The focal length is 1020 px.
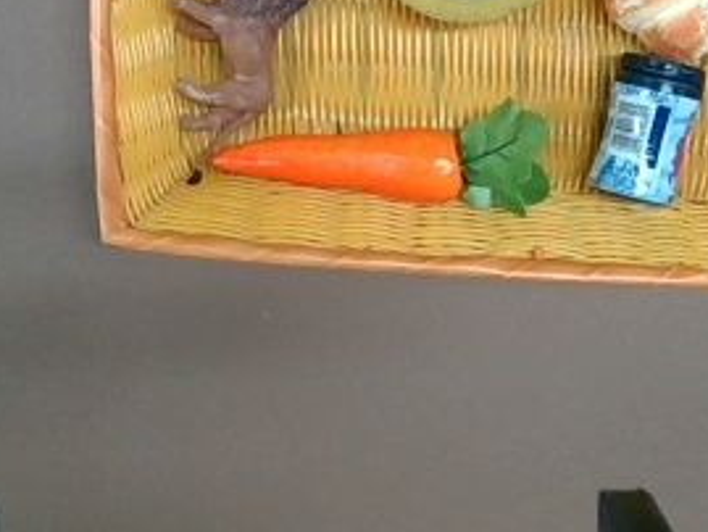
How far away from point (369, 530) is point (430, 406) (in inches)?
3.44

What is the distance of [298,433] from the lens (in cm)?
63.6

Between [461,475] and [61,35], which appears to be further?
[461,475]

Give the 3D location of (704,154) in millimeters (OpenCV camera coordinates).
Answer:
(205, -66, 589)

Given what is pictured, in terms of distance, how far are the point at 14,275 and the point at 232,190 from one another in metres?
0.148

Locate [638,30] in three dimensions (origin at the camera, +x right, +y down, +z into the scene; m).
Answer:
(0.156, -0.129, 0.545)

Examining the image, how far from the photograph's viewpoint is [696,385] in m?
0.624

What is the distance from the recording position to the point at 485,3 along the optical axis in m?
0.536

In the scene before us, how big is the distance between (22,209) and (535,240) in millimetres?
302

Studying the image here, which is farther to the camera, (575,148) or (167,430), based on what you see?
(167,430)

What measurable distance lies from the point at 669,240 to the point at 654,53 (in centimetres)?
10.5

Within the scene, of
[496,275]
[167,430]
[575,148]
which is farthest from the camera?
[167,430]

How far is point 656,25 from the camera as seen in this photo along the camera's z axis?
0.534 metres

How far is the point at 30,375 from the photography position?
24.91 inches

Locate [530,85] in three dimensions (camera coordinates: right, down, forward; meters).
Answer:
(0.102, -0.105, 0.582)

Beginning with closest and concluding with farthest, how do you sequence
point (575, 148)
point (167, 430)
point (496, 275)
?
point (496, 275)
point (575, 148)
point (167, 430)

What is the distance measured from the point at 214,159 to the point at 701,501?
36.2 centimetres

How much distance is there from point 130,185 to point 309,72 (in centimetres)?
12.2

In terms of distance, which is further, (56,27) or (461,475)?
(461,475)

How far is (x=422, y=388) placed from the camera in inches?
24.73

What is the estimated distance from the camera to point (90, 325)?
62.5 centimetres

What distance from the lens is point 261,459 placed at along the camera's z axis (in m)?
0.641

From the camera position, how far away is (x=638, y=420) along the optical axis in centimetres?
63.0
